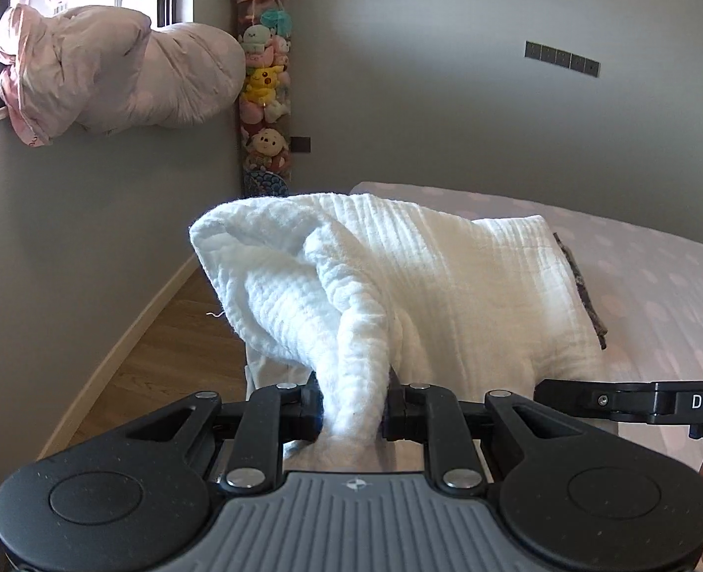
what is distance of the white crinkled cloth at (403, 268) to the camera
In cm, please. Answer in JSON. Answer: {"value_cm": 15.0}
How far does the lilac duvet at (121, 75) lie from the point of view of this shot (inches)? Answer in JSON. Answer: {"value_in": 26.0}
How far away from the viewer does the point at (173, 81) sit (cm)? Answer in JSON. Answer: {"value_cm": 95.0}
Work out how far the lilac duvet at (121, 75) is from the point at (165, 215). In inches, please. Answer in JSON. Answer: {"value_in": 26.7}
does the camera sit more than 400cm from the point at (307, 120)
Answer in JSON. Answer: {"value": false}
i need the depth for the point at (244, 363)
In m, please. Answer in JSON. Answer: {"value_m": 1.140}
